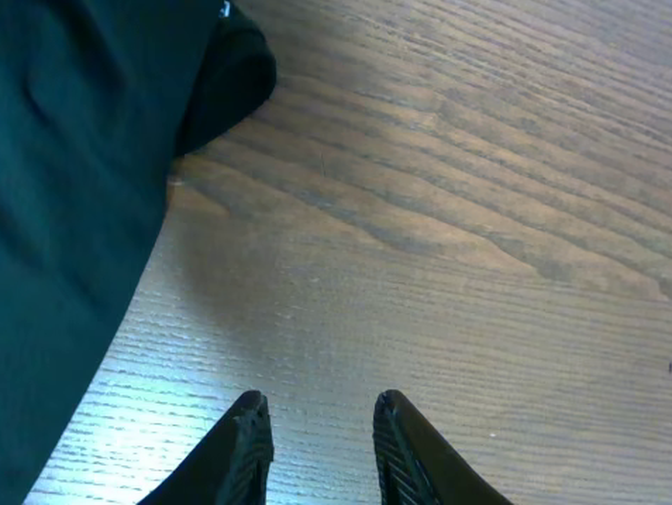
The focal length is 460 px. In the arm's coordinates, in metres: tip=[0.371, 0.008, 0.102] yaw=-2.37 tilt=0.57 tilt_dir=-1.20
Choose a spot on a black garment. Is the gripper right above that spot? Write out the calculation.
Black garment: pixel (30, 88)
Where the gripper would land: (257, 342)
Gap right in the image ≈ -0.085 m
Gap up in the image ≈ 0.094 m
Image right, in the arm's axes = (cos(yaw), sin(yaw)) = (cos(-2.37), sin(-2.37)) = (-0.717, -0.697)
Image up, in the arm's axes = (-sin(yaw), cos(yaw)) = (0.697, -0.717)
Move = gap right · image right + gap up · image up = -0.085 · (-0.717, -0.697) + 0.094 · (0.697, -0.717) = (0.126, -0.008) m
Target = tip + move = (0.371, 0.008) + (0.126, -0.008) = (0.497, 0.000) m
Length of the move = √(0.126² + (-0.008)²) = 0.126 m
Lined up (within 0.02 m)? 0.126 ≥ 0.02, so no
